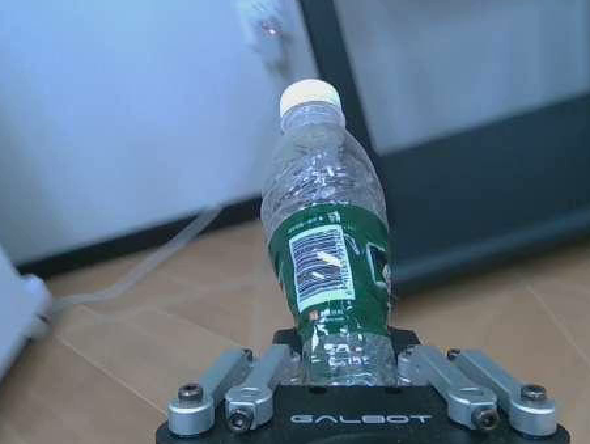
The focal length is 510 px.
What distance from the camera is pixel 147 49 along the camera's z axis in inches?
38.81

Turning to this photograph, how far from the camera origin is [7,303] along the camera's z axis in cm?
85.5

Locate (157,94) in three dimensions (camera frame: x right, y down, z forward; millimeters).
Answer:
(-270, -250, 1023)

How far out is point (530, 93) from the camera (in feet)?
3.394

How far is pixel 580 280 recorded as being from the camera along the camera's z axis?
0.667m

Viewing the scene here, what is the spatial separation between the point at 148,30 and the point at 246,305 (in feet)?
1.791

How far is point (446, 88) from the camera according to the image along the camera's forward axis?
1.027 metres

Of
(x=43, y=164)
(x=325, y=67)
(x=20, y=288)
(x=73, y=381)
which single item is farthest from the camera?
(x=43, y=164)

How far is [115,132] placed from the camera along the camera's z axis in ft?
3.462

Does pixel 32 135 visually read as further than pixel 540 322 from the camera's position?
Yes

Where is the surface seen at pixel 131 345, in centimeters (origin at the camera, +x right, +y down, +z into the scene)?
(-27.0, 20.4, 86.0)

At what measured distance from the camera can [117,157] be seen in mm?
1078

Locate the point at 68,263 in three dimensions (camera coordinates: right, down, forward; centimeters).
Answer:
(-50.9, 9.5, 117.4)

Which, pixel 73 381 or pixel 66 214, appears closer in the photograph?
pixel 73 381

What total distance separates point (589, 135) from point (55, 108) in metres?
0.990

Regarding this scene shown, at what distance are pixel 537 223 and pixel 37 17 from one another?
3.040ft

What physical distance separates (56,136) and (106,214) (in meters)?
0.188

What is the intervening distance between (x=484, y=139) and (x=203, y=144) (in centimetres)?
56.0

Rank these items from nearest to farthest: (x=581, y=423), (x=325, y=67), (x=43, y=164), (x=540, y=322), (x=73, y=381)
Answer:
(x=581, y=423), (x=540, y=322), (x=325, y=67), (x=73, y=381), (x=43, y=164)

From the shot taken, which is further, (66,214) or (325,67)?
(66,214)

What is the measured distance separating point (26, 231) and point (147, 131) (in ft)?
1.193

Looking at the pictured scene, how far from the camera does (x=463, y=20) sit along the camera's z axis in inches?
38.28

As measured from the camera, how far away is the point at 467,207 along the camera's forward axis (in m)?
0.751
